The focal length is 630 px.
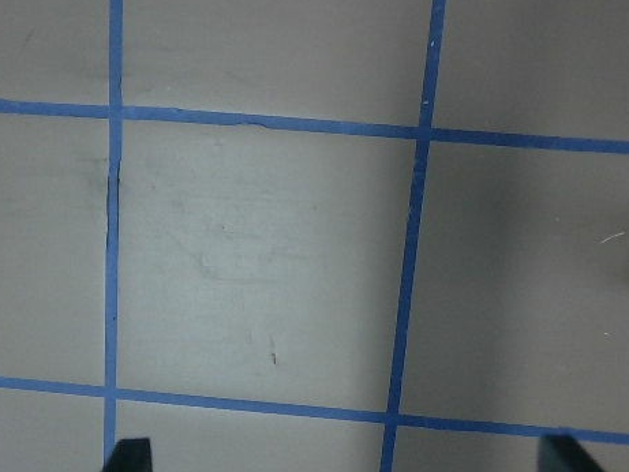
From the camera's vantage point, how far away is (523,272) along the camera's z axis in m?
0.508

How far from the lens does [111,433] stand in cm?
54.8

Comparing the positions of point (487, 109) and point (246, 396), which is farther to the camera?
point (246, 396)

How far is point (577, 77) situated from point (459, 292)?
18.7 cm

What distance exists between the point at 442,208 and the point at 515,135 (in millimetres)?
77

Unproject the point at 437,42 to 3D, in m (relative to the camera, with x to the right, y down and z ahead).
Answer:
(0.092, -0.144, 0.471)

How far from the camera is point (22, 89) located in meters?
0.486

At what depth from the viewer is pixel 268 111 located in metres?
0.485

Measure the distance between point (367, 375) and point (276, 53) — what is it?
0.271m

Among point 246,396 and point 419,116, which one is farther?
point 246,396

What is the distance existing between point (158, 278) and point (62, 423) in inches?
6.32

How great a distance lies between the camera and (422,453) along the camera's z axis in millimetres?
544

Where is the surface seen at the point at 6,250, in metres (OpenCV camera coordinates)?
(-0.255, 0.012, 0.514)

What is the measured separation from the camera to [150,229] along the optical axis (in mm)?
508

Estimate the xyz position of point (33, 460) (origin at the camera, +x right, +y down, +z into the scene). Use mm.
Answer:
(-249, 199, 555)

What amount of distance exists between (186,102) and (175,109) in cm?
1.0

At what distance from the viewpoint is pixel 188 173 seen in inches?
19.58

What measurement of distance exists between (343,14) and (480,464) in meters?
0.386

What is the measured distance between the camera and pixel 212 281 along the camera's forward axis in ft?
1.693

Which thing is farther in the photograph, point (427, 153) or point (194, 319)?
point (194, 319)

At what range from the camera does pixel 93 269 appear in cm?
51.6
